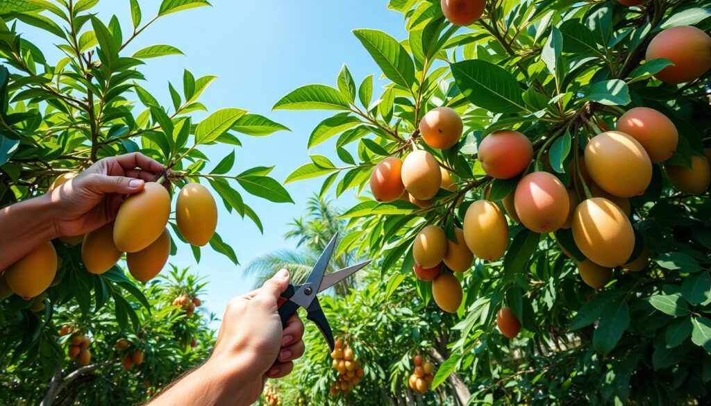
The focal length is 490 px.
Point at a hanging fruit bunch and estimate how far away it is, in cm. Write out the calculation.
Location: (346, 368)
Edge pixels: (341, 340), (347, 393)
Size in the image = √((347 - 341)² + (393 - 340)²) = 53 px
True size ≈ 22.7 cm
Distance = focal length × true size / size in the image = 490 × 22.7 / 53 = 209.9 cm
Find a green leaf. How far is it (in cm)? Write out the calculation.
Location: (314, 98)
Edge pixels: (276, 102), (347, 98)
Size in the image = √((347 - 276)² + (102 - 98)²) = 71 px
True size ≈ 9.5 cm
Distance = focal length × true size / size in the image = 490 × 9.5 / 71 = 65.6 cm
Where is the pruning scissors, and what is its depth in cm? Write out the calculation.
Location: (312, 290)
Edge pixels: (285, 324), (336, 234)
Size in the image = √((336 - 285)² + (324 - 234)²) = 103 px
True size ≈ 14.5 cm
Distance = focal length × true size / size in the image = 490 × 14.5 / 103 = 69.0 cm
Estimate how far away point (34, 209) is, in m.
0.566
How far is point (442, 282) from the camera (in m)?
0.679
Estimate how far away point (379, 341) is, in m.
2.291
